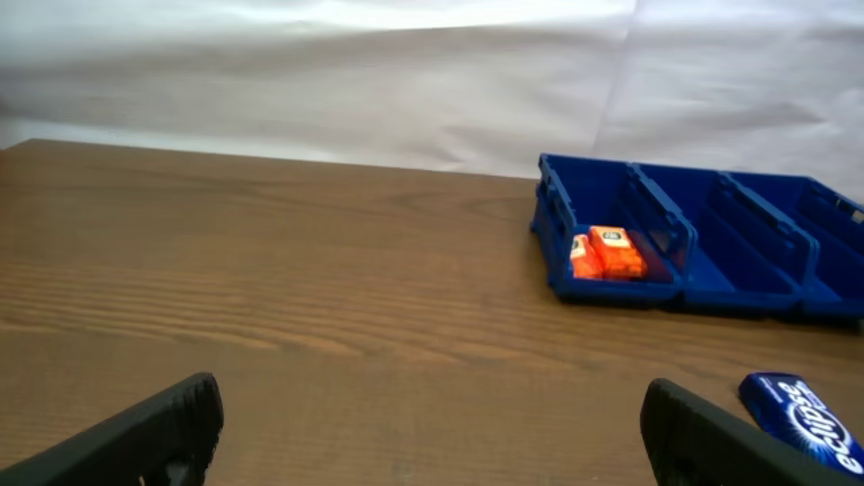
**Question:** Tell me the along-axis distance from the gripper's tips to the blue pack. Tell me briefly.
**Answer:** Estimated 5 in.

**Question:** Going 30 in along the direction the fingers point: short of the blue three-compartment tray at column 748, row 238 still?
**Answer:** nope

**Question:** State whether the blue three-compartment tray appears left or right of the gripper. Tell me briefly.
**Answer:** Easy: right.

**Question:** Could you tell me the side and height adjustment to line the gripper up with the blue pack? Tell me briefly.
**Answer:** Adjust 9 in to the right and 6 in down.

